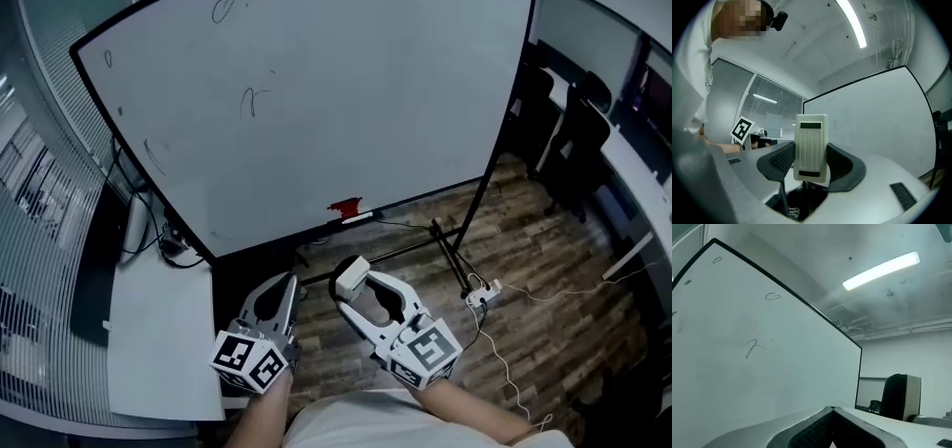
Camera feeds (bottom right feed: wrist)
Question: Camera-to-squiggle located at (754, 346) range?
Answer: Approx. 1.4 feet.

Question: between point (875, 273) and point (864, 392) which is further from camera
Answer: Point (864, 392).

Question: the depth at point (895, 264)?
Answer: Approx. 4.0 feet.

Question: Estimate how far from the lens point (763, 248) is.
Answer: Approx. 7.3 feet.

Question: How far away from the viewer does point (823, 259) sit?
Answer: Approx. 7.8 feet.

Question: is point (724, 382) nearer to camera compared to point (764, 294)
(yes/no)
Answer: Yes.

Question: How far is point (823, 259) from the squiggle located at (754, 346)?
Answer: Approx. 8.7 feet.

